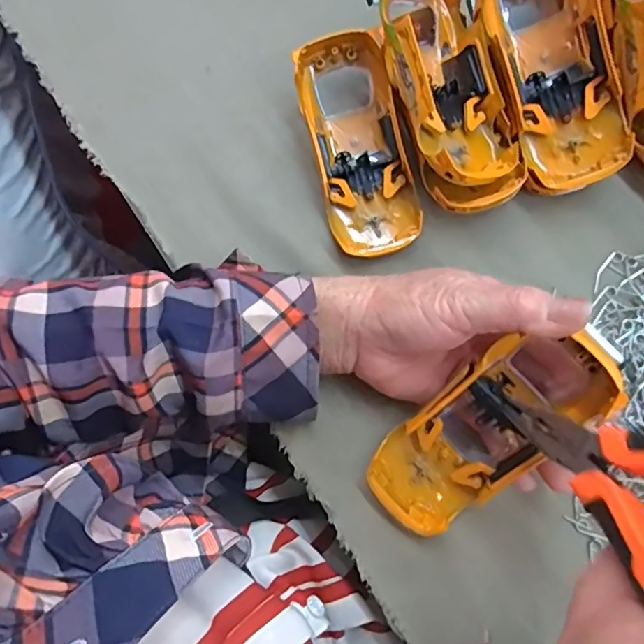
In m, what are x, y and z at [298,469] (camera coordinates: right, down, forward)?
(-0.013, 0.082, 0.310)

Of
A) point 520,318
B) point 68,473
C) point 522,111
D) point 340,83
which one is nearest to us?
point 68,473

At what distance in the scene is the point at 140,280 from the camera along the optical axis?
29.6 centimetres

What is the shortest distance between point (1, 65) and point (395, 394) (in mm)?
560

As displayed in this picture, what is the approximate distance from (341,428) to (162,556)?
5.19 inches

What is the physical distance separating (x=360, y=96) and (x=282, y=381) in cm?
18.9

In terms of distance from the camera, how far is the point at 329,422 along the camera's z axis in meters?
0.31

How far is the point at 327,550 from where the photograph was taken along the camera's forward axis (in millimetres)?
357

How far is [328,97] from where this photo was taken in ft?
1.14

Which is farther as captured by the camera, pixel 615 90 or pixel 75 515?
pixel 615 90

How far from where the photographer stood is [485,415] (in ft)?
0.91

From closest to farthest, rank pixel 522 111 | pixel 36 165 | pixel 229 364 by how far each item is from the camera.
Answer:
pixel 229 364, pixel 522 111, pixel 36 165

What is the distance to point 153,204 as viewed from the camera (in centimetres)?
35.9

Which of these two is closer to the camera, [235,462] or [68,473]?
[68,473]

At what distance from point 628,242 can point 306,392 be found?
203 mm

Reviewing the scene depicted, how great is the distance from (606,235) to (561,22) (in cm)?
12.1

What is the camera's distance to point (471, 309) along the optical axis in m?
0.24

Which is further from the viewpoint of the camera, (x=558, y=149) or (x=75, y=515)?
(x=558, y=149)

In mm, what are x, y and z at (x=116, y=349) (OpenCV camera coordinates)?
(-104, 14, 280)

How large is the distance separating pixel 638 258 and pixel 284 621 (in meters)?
0.27

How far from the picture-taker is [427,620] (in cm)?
28.4

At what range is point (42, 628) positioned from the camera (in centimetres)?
16.9

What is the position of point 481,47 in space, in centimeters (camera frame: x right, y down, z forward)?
(9.1, -15.6, 31.5)
